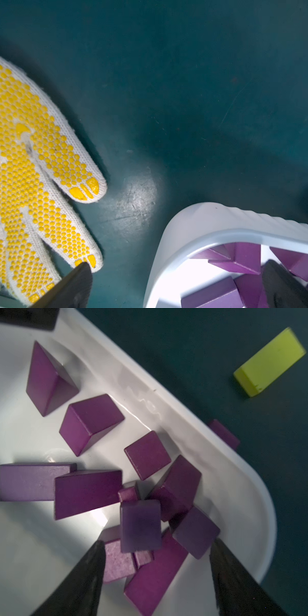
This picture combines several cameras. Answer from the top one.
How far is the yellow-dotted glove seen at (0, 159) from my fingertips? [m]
0.143 m
